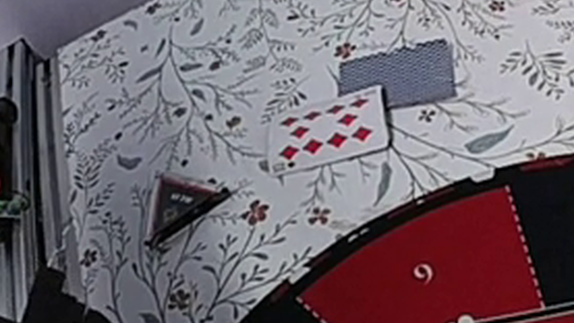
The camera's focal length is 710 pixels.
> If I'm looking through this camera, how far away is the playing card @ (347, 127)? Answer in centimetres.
48.7 centimetres
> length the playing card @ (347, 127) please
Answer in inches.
3.3 inches
